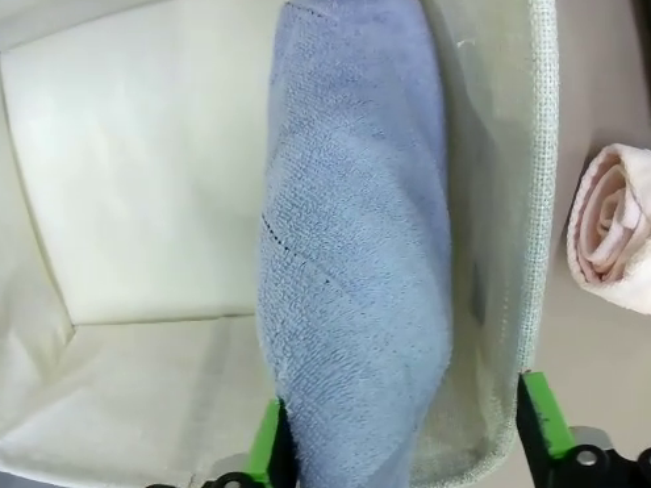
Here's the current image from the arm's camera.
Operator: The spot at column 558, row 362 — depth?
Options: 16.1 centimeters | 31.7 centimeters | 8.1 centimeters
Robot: 31.7 centimeters
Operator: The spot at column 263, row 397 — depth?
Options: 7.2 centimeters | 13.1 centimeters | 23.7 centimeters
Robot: 23.7 centimeters
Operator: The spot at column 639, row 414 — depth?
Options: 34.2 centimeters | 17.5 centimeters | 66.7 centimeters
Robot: 34.2 centimeters
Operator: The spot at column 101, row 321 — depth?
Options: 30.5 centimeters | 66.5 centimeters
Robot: 30.5 centimeters
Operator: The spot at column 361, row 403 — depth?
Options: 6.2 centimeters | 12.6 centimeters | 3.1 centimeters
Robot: 12.6 centimeters
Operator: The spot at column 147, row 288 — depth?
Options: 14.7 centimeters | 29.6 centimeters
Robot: 29.6 centimeters
